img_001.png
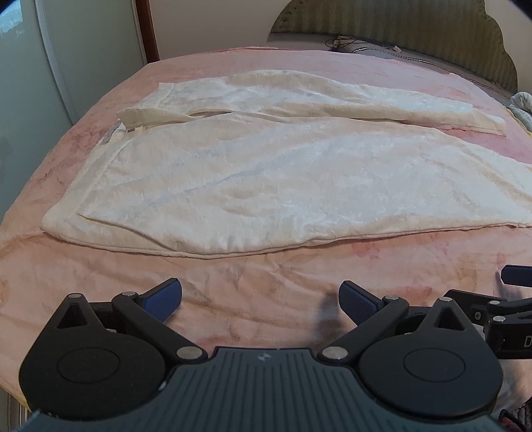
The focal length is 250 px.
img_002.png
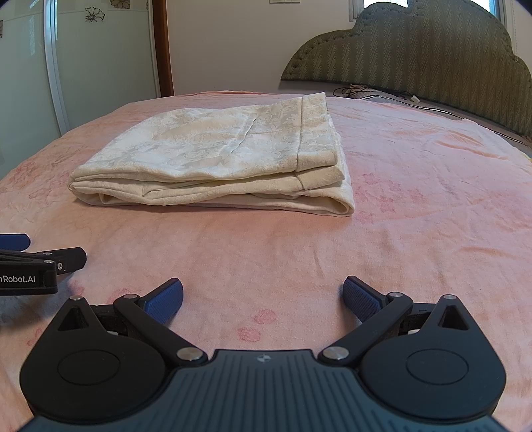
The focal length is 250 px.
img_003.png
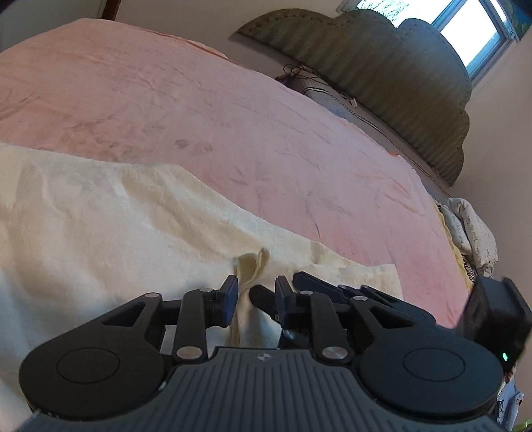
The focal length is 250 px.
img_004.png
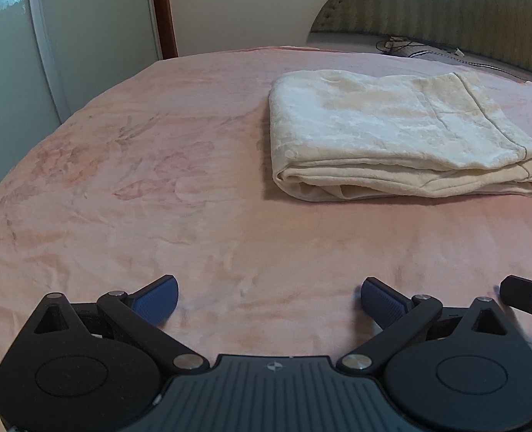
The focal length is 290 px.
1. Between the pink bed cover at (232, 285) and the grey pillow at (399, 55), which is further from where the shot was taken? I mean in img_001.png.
The grey pillow
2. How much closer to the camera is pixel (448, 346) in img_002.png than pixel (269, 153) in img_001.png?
21.1 centimetres
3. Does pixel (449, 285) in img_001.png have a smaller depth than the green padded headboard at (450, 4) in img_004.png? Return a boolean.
True
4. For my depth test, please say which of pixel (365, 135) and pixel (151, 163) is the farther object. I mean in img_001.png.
Pixel (365, 135)
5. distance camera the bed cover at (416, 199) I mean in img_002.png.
21.8 centimetres
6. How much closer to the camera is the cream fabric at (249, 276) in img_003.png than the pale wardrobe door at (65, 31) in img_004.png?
43.5 centimetres
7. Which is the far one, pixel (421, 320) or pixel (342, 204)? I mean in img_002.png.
Pixel (342, 204)
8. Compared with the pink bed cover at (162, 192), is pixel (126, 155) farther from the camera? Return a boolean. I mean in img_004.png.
True
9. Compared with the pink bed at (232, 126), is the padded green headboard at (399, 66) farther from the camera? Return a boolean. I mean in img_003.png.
True
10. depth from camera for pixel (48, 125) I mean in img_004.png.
63.9 centimetres
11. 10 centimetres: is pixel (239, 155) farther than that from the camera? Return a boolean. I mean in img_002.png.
True
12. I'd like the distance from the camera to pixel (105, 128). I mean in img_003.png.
21.5 centimetres
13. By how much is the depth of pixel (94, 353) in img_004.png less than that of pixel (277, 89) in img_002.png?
125.6 centimetres
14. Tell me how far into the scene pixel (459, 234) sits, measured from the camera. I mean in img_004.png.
17.5 centimetres
